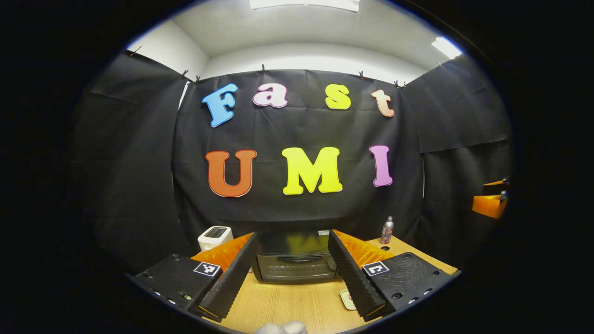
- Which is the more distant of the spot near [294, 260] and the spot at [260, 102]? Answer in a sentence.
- Checking the spot near [294, 260] against the spot at [260, 102], the farther from the camera turns out to be the spot at [260, 102].
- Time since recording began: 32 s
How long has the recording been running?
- 32 seconds
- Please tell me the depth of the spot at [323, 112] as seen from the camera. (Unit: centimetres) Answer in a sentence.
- Seen from the camera, the spot at [323, 112] lies at a depth of 83.7 cm.
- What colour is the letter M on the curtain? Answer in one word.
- Yellow
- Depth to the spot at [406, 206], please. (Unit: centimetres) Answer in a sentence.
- Looking through the camera, the spot at [406, 206] is about 76.0 cm away.
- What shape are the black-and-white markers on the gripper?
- Roughly square
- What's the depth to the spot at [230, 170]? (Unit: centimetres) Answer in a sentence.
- The image puts the spot at [230, 170] at a depth of 75.6 cm.
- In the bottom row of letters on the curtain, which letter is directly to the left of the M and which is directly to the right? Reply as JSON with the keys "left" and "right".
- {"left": "U", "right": "I"}
